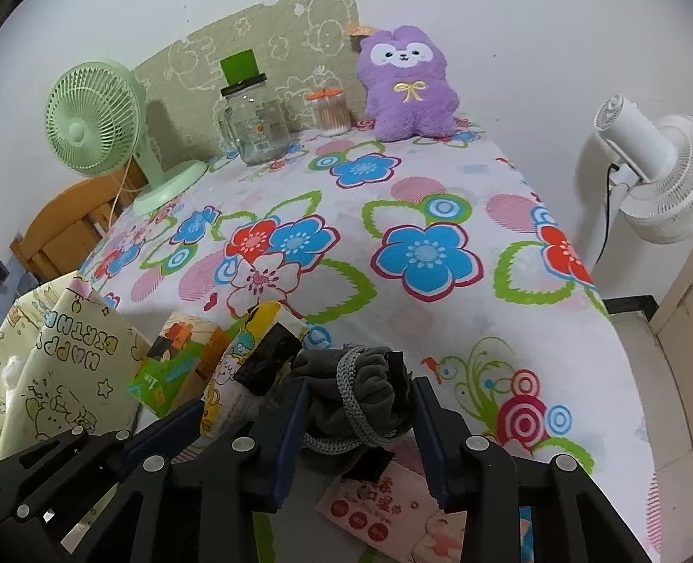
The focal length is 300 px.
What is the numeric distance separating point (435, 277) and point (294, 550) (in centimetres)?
18.5

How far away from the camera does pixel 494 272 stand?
194 mm

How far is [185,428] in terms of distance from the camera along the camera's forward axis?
0.112 metres

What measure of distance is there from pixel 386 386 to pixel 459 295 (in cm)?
10.6

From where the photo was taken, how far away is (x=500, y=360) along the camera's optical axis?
149mm

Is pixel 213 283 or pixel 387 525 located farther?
pixel 213 283

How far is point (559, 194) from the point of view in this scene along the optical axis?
1.837 ft

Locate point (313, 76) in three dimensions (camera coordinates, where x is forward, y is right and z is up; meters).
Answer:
(0.459, -0.062, 0.372)

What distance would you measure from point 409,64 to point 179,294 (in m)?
0.409

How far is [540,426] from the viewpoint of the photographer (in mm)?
117

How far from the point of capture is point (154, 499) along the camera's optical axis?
0.048 m

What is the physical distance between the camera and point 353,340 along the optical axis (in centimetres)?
17.9

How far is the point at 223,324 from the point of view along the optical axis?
21.4 cm

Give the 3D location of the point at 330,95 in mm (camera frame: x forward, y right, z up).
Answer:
(388, -26, 276)

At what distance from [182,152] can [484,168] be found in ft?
1.971

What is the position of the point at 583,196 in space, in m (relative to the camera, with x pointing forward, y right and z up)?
(0.546, 0.561, 0.220)

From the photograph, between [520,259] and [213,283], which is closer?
[520,259]

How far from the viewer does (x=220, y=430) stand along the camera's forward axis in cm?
11.4

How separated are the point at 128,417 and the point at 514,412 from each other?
0.807 feet

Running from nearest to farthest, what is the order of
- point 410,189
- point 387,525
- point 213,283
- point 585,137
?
point 387,525 < point 213,283 < point 410,189 < point 585,137

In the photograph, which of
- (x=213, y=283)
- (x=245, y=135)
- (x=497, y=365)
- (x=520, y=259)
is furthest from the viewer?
(x=245, y=135)

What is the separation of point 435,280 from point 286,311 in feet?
0.348

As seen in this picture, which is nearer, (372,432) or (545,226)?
(372,432)
